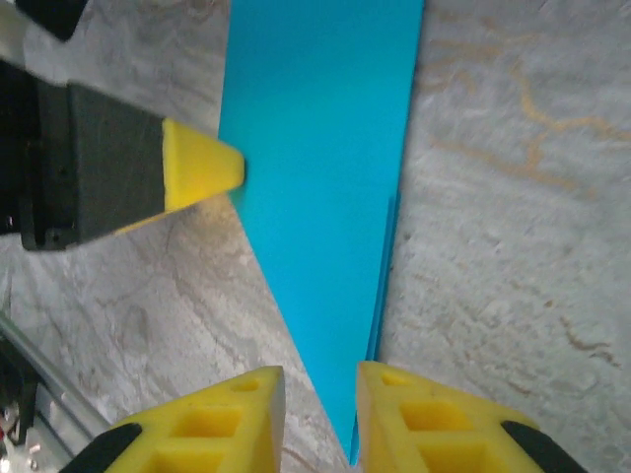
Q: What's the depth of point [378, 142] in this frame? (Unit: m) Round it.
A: 0.13 metres
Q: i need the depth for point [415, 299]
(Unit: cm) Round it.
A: 13 centimetres
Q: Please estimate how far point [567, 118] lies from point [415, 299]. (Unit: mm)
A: 68 millimetres
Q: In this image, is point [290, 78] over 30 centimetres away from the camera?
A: no
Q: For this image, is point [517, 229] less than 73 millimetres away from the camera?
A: no
